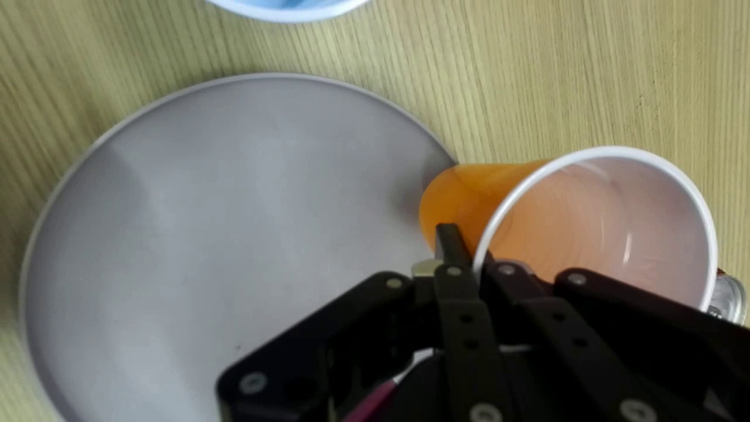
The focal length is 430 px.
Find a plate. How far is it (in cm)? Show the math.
Pixel: (234, 228)
Edge pixels: (39, 372), (385, 102)
Size in pixels = sqrt((385 - 39)**2 + (372 - 102)**2) = 439 px
Physical size ~ 23.8 cm
Depth = focal length * physical size / size in pixels = 430 * 23.8 / 439 = 23.3 cm
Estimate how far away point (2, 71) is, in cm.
19.7
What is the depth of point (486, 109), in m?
0.277
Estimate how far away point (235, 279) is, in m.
0.253
